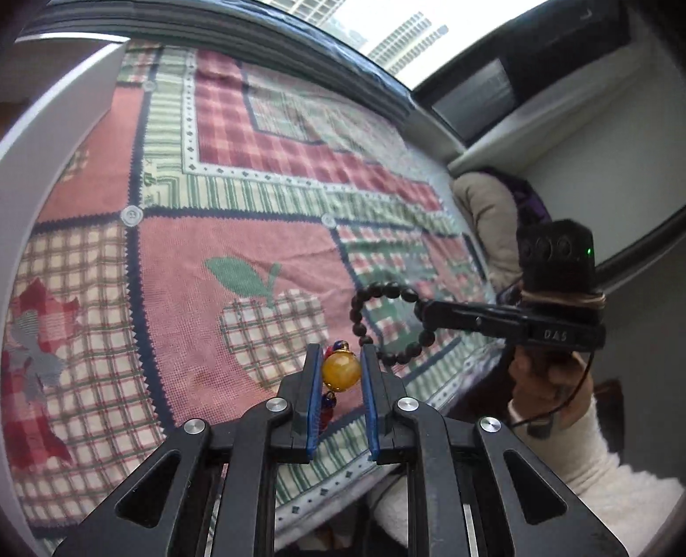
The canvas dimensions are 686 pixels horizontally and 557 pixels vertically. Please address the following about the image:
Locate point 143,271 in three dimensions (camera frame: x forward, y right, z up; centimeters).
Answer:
(18.0, -16.4, 0.7)

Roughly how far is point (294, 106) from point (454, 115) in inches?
40.73

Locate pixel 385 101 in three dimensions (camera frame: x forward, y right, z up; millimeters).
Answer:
(692, 131, 541)

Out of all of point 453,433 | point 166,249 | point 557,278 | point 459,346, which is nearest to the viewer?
point 453,433

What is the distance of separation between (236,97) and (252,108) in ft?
0.130

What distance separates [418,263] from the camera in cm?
48.9

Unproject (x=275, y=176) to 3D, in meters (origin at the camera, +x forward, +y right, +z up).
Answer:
(0.337, -0.089, 0.137)

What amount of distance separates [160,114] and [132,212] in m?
0.168

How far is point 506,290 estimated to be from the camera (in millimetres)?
761

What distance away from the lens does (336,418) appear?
23.9 cm

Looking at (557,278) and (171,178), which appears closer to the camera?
(557,278)

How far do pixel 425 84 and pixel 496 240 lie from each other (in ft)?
2.152

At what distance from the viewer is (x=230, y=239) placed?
0.830ft

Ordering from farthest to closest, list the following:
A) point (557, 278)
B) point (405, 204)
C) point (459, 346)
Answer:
point (405, 204) > point (459, 346) > point (557, 278)

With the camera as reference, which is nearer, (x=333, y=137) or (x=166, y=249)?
(x=166, y=249)

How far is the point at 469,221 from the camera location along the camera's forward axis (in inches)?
35.30

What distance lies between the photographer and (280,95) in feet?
1.389

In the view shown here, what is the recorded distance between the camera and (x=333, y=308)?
0.301 meters

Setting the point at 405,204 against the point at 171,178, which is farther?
the point at 405,204

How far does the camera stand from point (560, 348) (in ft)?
0.433

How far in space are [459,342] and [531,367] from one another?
0.939 ft

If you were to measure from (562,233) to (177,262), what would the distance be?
0.325 metres

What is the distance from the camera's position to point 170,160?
23.5 centimetres
